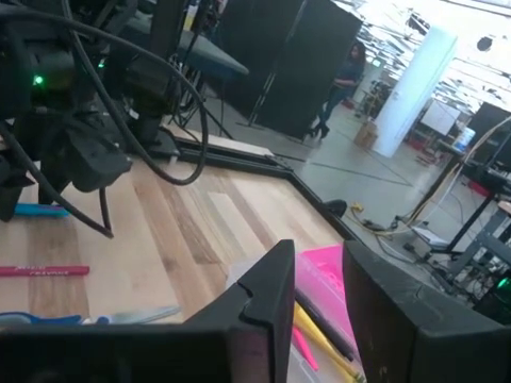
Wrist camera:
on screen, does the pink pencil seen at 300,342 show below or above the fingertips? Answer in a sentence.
In the picture, the pink pencil seen at 300,342 is below the fingertips.
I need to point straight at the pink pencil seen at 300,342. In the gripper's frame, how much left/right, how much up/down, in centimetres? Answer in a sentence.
In gripper coordinates, pointing the fingers straight at the pink pencil seen at 300,342 calls for a shift of 0.5 cm right and 24.2 cm down.
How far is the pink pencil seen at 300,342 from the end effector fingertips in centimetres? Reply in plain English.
Straight-line range from the fingertips to the pink pencil seen at 300,342: 32.3 cm.
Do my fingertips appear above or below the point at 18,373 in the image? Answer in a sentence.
The fingertips appear above the point at 18,373 in the image.
